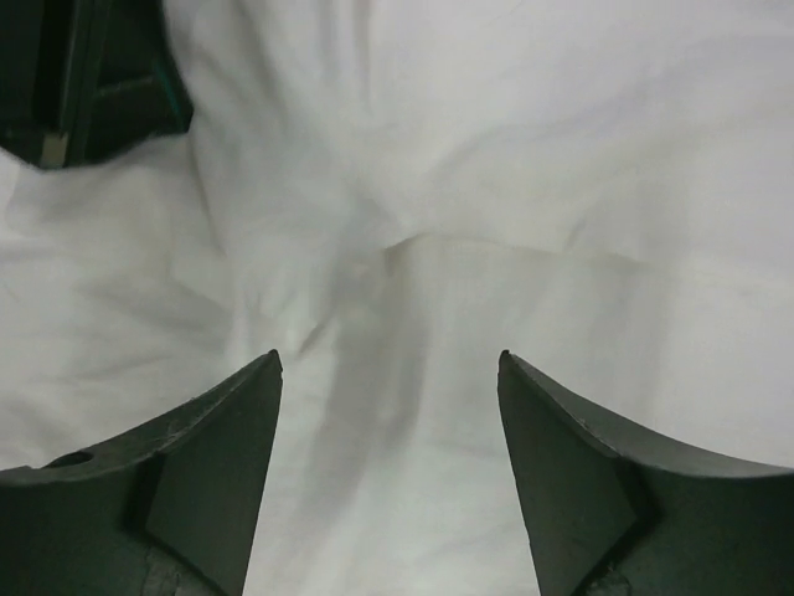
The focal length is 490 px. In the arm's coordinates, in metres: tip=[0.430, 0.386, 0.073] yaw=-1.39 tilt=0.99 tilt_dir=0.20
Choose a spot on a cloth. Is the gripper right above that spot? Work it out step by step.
Cloth: at (412, 189)
Spot straight below the gripper: (393, 365)
Gap right in the picture ≈ 0.009 m
Gap up in the picture ≈ 0.074 m
Picture right, in the arm's axes = (cos(yaw), sin(yaw)) = (cos(-1.39), sin(-1.39)) = (0.180, -0.984)
Picture up, in the arm's axes = (-sin(yaw), cos(yaw)) = (0.984, 0.180)
Move = gap right * picture right + gap up * picture up = 0.009 * (0.180, -0.984) + 0.074 * (0.984, 0.180) = (0.074, 0.004) m
Target = tip + move = (0.430, 0.386) + (0.074, 0.004) = (0.504, 0.390) m
Length of the move = sqrt(0.074^2 + 0.004^2) = 0.074 m
Lined up (within 0.02 m)? 0.074 >= 0.02, so no
